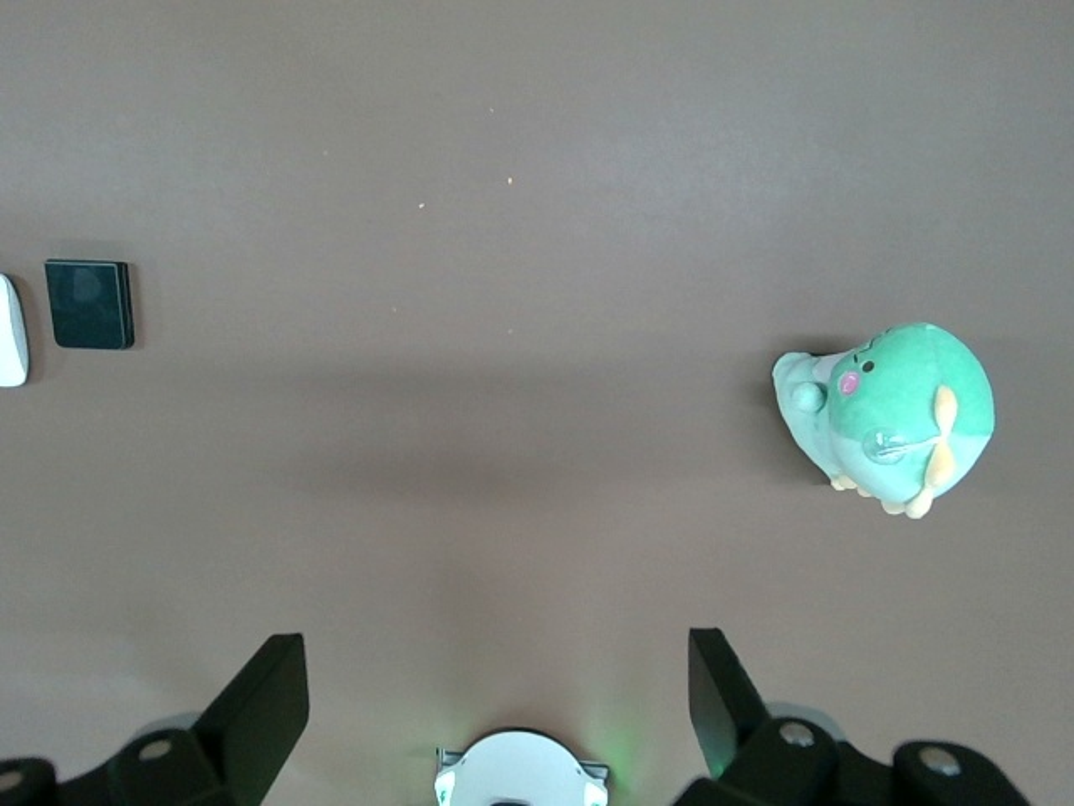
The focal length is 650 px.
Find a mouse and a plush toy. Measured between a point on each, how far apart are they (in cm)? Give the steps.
Mouse: at (12, 331), depth ≈ 62.3 cm
Plush toy: at (893, 415), depth ≈ 42.4 cm
Offset across the image ≈ 74.8 cm
Depth offset = 62.3 - 42.4 = 19.9 cm
Straight-line distance = sqrt(offset across the image^2 + depth offset^2) = sqrt(74.8^2 + 19.9^2) = 77.4 cm
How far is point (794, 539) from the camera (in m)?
0.629
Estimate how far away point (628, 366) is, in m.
0.604
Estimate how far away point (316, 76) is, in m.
0.568
